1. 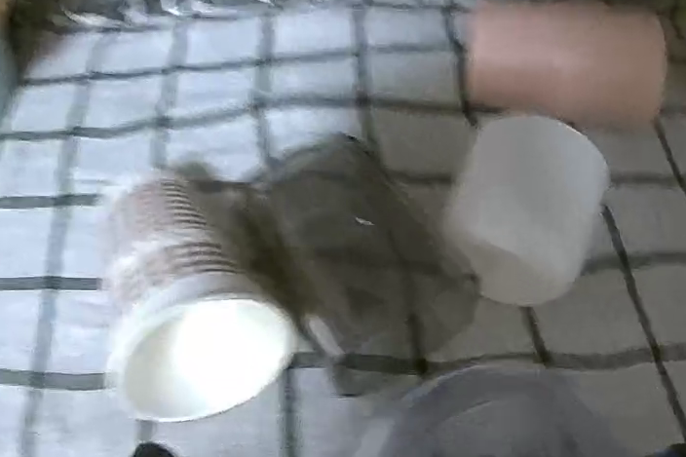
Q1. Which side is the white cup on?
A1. Right.

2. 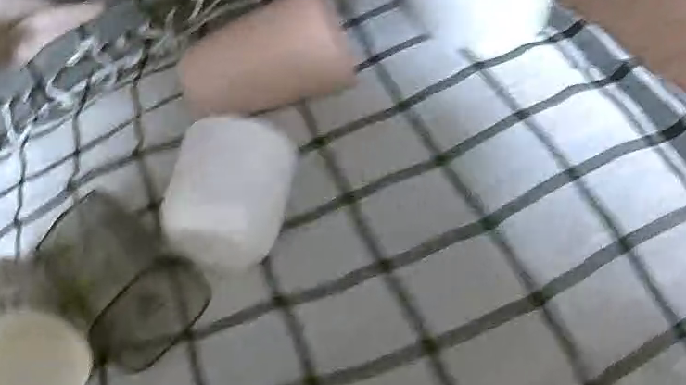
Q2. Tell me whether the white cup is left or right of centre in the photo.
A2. Left.

